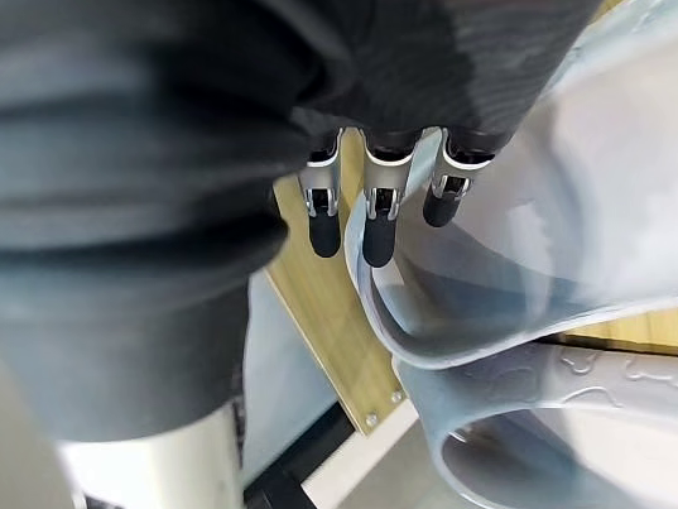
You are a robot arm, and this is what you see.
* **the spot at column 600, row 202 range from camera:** 0.152m.
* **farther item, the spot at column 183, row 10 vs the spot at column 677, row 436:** The spot at column 677, row 436.
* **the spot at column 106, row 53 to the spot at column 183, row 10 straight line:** 0.008m.
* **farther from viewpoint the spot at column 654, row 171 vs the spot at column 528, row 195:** The spot at column 528, row 195.
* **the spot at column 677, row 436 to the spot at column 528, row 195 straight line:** 0.157m.
